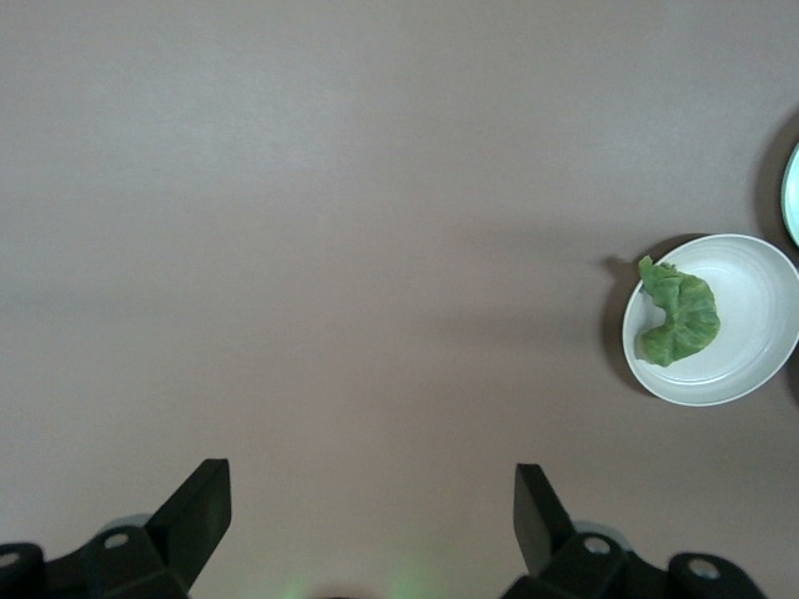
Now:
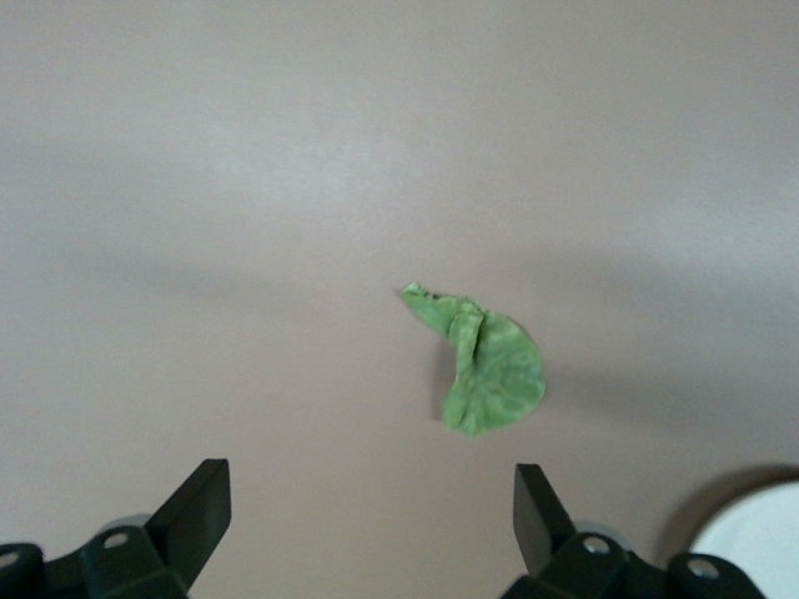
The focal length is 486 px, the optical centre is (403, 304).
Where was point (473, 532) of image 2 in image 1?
[462, 337]
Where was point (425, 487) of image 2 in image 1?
[418, 307]
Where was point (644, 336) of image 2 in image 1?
[571, 149]
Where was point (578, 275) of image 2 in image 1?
[514, 106]
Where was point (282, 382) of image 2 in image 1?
[288, 239]
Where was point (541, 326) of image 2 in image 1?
[491, 154]
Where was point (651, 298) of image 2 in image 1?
[571, 117]
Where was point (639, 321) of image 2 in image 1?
[565, 137]
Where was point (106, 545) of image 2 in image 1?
on the gripper
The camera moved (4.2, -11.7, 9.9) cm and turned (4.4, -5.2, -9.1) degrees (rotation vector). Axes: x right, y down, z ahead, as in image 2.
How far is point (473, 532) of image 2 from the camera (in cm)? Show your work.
Match in image 1: (462, 337)
Lens distortion: small
Corrected for the turn = (462, 337) rotated by (-4.4, 5.2, 9.1) degrees = (499, 388)
Disparity in y = 388 - 532 = -144 px
Pixels from centre = 388 - 304 = 84 px
Depth = (focal length * move down - pixels from centre * move ahead) / disparity = (486 * (-11.7) - 84 * 9.9) / (-144) = (-5686.2 - 831.6) / (-144) = -6517.8 / (-144) = 45.3 cm
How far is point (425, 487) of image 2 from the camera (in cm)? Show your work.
Match in image 1: (418, 307)
Lens distortion: small
Corrected for the turn = (418, 307) rotated by (-4.4, 5.2, 9.1) degrees = (459, 350)
Disparity in y = 350 - 487 = -137 px
Pixels from centre = 350 - 304 = 46 px
Depth = (focal length * move down - pixels from centre * move ahead) / disparity = (486 * (-11.7) - 46 * 9.9) / (-137) = (-5686.2 - 455.4) / (-137) = -6141.6 / (-137) = 44.8 cm
